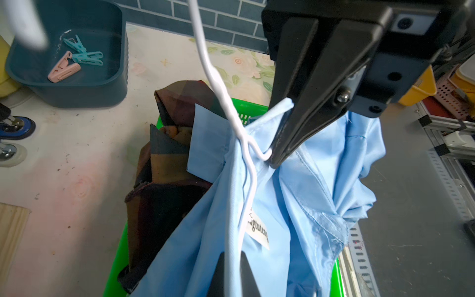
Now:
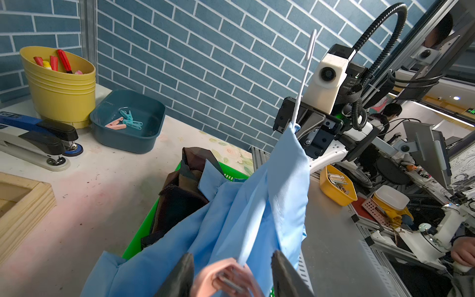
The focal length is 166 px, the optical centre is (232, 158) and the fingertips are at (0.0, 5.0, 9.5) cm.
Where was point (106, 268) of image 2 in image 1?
out of view
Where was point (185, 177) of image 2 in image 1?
[162, 156]
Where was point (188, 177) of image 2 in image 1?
[168, 152]
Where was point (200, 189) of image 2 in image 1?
[191, 171]
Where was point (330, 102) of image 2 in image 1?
out of view
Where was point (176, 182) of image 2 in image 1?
[148, 173]
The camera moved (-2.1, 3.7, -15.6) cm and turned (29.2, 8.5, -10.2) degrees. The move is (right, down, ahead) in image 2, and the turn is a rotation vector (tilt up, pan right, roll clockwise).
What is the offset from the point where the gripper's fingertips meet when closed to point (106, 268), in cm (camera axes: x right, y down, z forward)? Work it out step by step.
Same point in image 1: out of view, so can't triangulate
Estimated depth ≈ 18.1 cm
Right of the camera ≈ -13.7 cm
Down from the camera ≈ 11.1 cm
Offset = (right, down, depth) - fingertips = (-13.7, 11.1, 18.1) - (0.0, 5.0, 9.5) = (-13.7, 6.1, 8.6) cm
Would closing now pinch that exact spot? no
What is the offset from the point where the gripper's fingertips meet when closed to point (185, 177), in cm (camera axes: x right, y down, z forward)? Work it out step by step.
Same point in image 1: (162, 156)
Lens distortion: small
Corrected for the turn = (162, 156) rotated by (-29.2, -8.5, 10.2) degrees = (113, 233)
Shift in x = 113 - 185 = -72 px
Pixels from centre = 113 - 232 = -119 px
Depth = (focal length * move right - pixels from centre * move ahead) / shift = (166 * (-2.1) - (-119) * (-15.6)) / (-72) = (-348.6 - 1856.4) / (-72) = -2205 / (-72) = 30.6 cm
Right of the camera ≈ -8.7 cm
Down from the camera ≈ 3.3 cm
Offset = (right, down, depth) - fingertips = (-8.7, 3.3, 30.6) - (0.0, 5.0, 9.5) = (-8.7, -1.7, 21.1) cm
Would closing now pinch that exact spot? no
